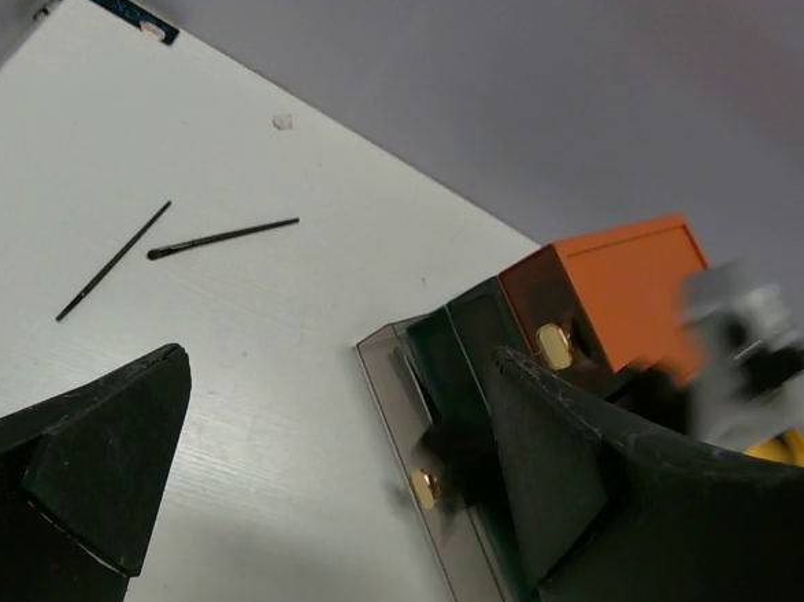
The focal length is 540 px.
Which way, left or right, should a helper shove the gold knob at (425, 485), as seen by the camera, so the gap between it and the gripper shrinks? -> left
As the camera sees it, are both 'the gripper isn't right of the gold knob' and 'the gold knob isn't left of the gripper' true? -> yes
